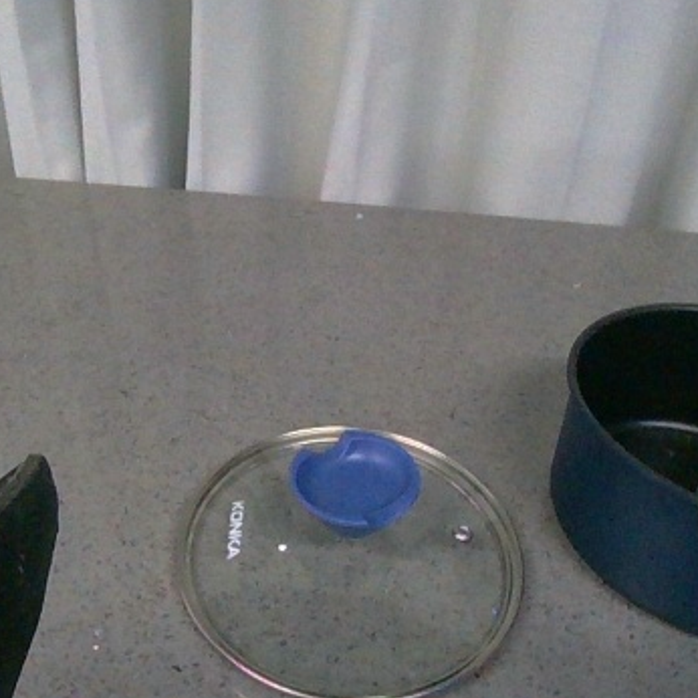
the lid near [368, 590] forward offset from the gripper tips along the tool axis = 19.0 cm.
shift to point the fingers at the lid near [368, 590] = Right: 2.5 cm / down: 23.3 cm.
